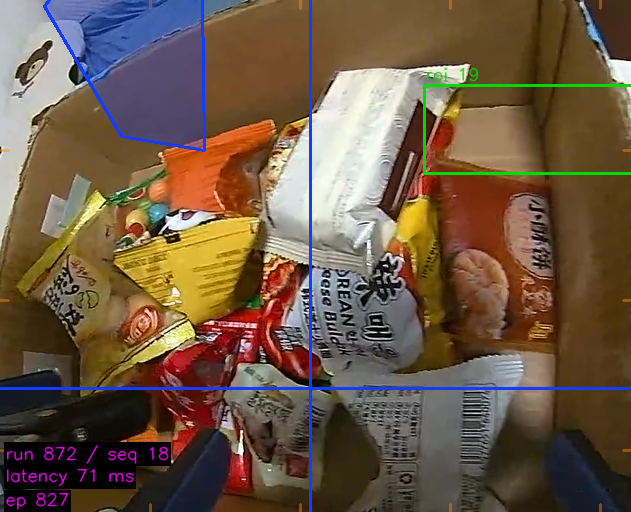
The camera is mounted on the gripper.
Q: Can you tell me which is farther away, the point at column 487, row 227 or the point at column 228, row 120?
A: That would be the point at column 228, row 120.
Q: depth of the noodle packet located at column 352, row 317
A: About 20.2 centimeters from the camera.
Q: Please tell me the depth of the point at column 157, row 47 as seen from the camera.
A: Roughly 21.6 centimeters.
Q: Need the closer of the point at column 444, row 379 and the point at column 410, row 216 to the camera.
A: The point at column 444, row 379 sits closer.
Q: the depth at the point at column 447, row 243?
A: Around 19.2 centimeters.
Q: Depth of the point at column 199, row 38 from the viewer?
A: It's 21.1 centimeters away.
